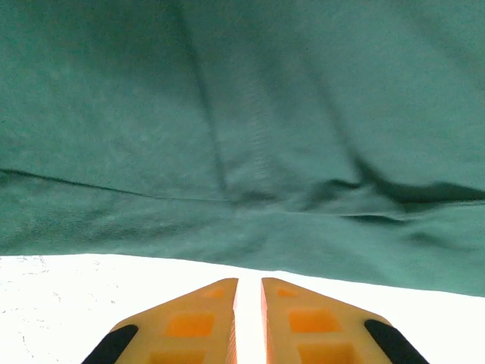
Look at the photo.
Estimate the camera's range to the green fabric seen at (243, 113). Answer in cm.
15.3 cm
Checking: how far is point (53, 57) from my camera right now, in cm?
12.6 cm
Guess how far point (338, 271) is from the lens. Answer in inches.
8.6 in
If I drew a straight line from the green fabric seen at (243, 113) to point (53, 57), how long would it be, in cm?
8.8 cm
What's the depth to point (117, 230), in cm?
16.9 cm
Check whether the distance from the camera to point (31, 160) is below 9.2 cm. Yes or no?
no
